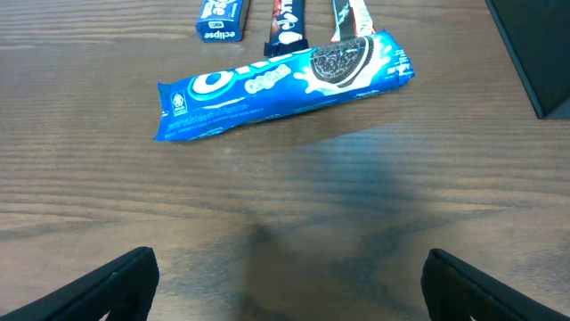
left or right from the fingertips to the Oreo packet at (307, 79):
Right.
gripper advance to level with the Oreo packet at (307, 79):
126mm.
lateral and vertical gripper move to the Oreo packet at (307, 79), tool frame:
Right: 14mm; up: 36mm.
